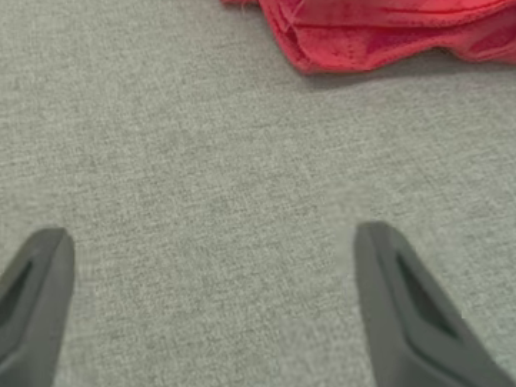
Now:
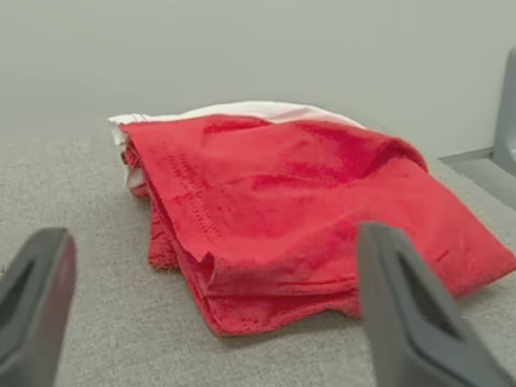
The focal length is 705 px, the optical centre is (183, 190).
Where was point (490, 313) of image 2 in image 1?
out of view
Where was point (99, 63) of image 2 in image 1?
out of view
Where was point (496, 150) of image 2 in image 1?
out of view
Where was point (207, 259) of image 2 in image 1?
out of view
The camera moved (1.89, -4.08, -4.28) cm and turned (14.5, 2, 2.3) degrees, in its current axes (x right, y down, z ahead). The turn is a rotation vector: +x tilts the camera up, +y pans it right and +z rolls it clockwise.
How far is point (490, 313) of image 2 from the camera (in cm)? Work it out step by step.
Match in image 1: out of view, so can't triangulate
Depth by eye ≈ 31.5 cm
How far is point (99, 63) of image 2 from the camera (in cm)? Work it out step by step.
Match in image 1: out of view, so can't triangulate
Depth by eye ≈ 85.2 cm
